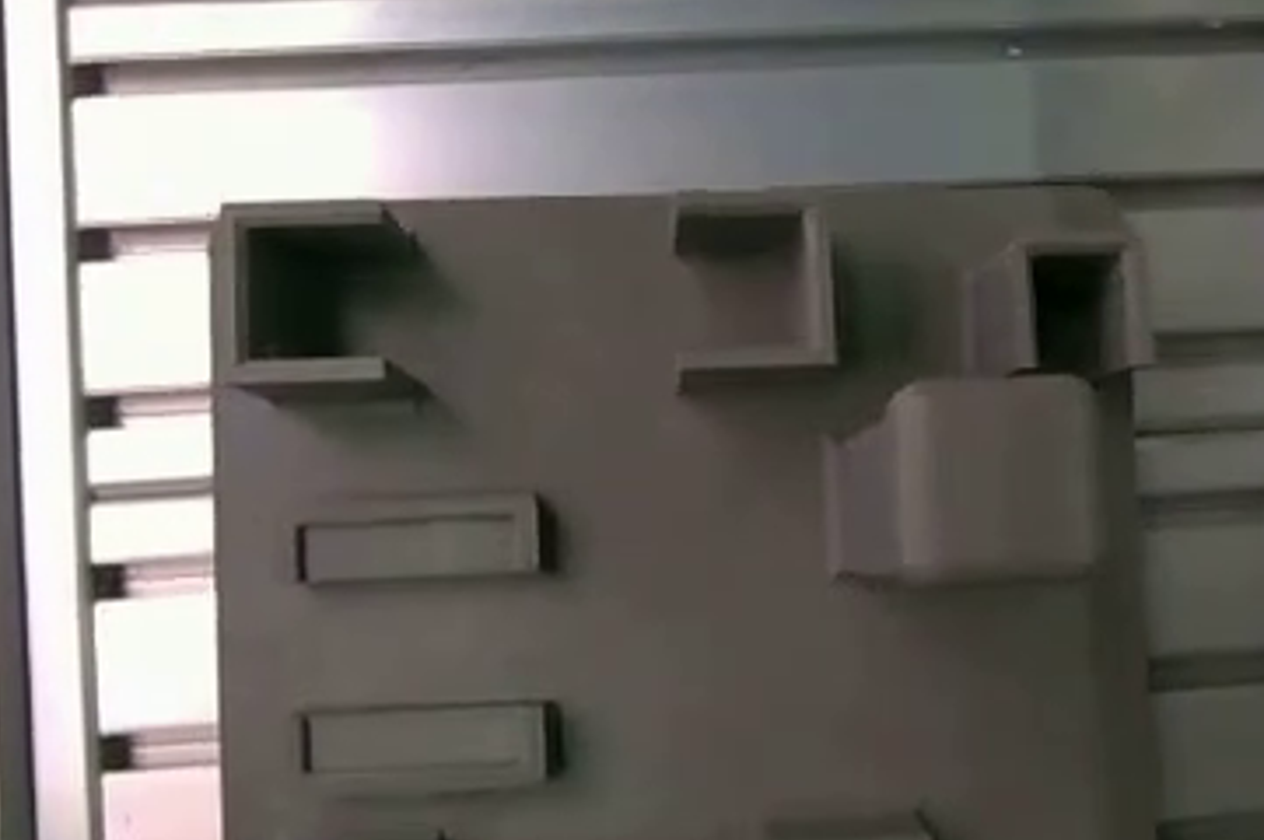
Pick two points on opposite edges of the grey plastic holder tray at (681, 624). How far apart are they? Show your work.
Physical size: about 21.4 cm
Opposite edges: (222, 659), (1139, 626)
Apparent size = sqrt((1139 - 222)^2 + (659 - 626)^2) = 918 px
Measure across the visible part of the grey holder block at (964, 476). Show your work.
Physical size: about 2.8 cm
Opposite edges: (961, 378), (968, 581)
Apparent size = sqrt((968 - 961)^2 + (581 - 378)^2) = 203 px
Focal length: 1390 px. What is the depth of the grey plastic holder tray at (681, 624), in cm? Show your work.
Depth = focal length * physical size / apparent size = 1390 * 21.4 / 918 = 32.4 cm
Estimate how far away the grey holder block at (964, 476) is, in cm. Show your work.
Depth = focal length * physical size / apparent size = 1390 * 2.8 / 203 = 19.2 cm
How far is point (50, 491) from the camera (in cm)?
32.0
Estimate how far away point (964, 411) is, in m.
0.191
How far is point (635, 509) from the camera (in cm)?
32.3
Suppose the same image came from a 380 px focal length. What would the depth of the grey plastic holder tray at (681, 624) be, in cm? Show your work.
Depth = focal length * physical size / apparent size = 380 * 21.4 / 918 = 8.9 cm
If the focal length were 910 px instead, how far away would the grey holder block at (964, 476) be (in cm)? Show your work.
Depth = focal length * physical size / apparent size = 910 * 2.8 / 203 = 12.6 cm
